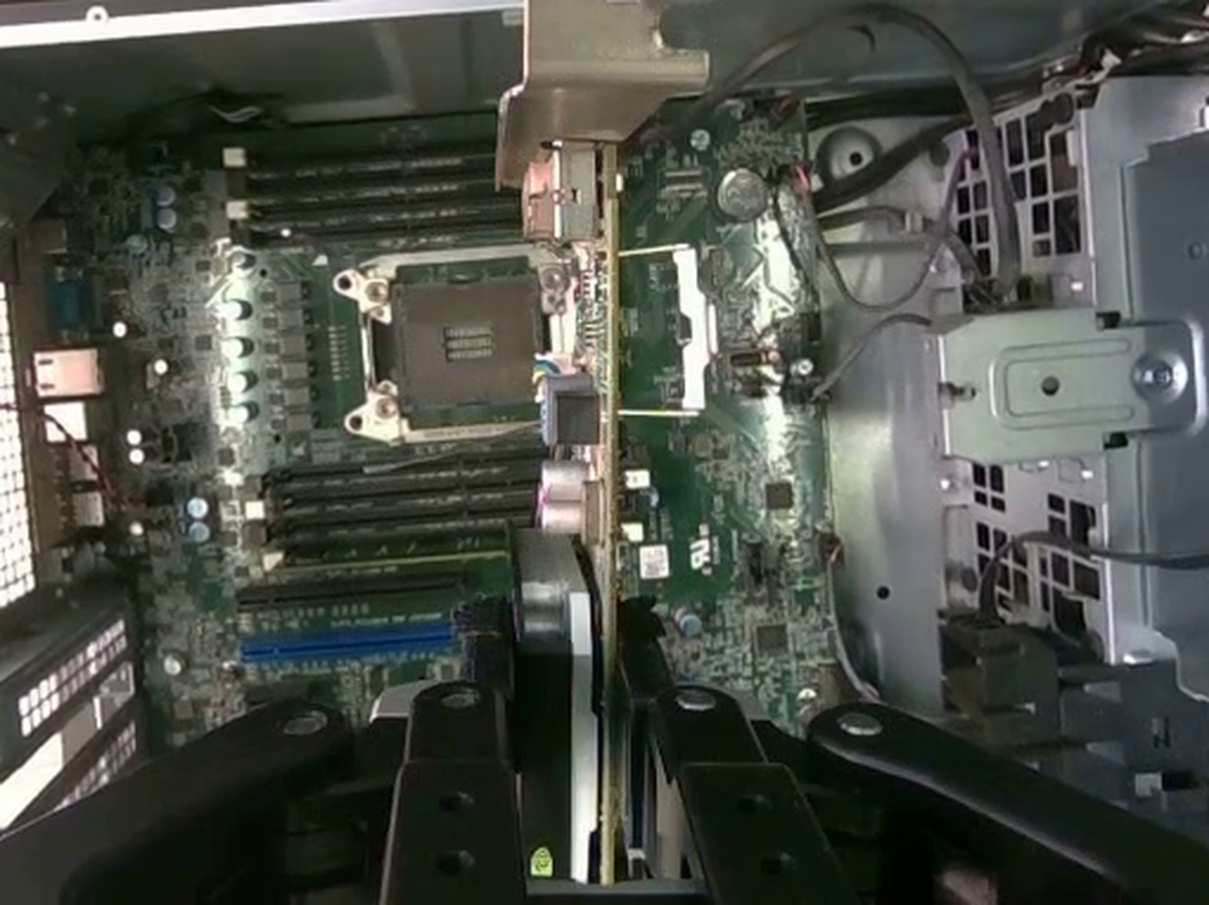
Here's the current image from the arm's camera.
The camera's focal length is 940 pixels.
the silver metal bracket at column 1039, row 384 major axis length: 8 cm
